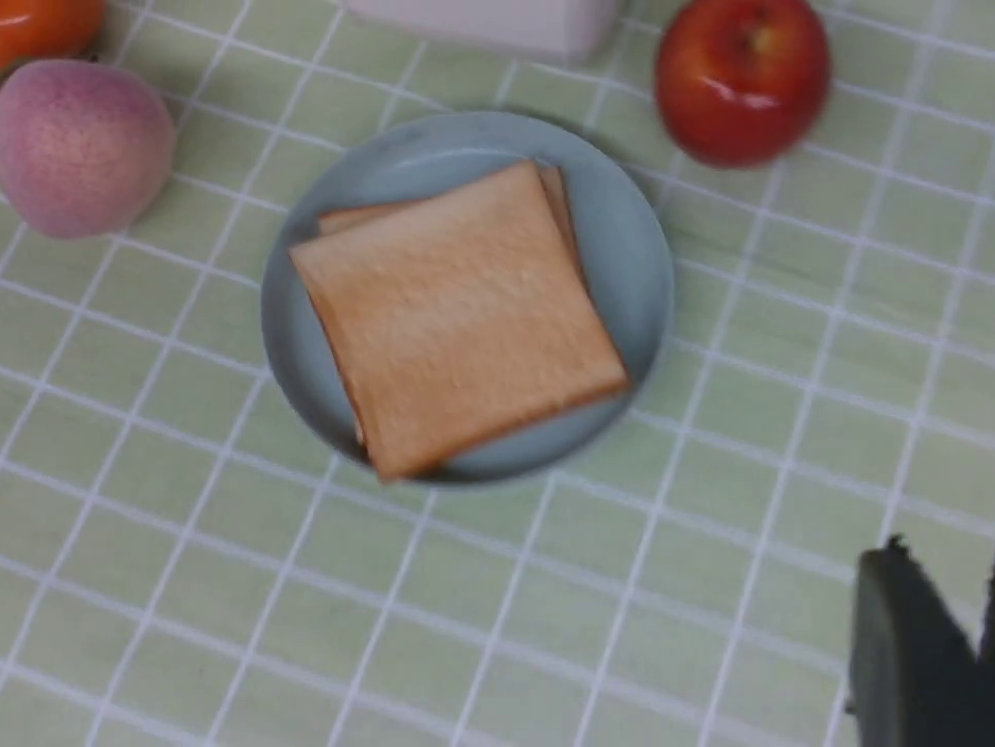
Q: The toasted bread at column 462, row 325: how wide? Round it. Reply in plain English.
A: About 11 cm across.
Q: How far does the camera sit from the plate? Round it. Reply in plain English.
A: Depth: 46 cm.
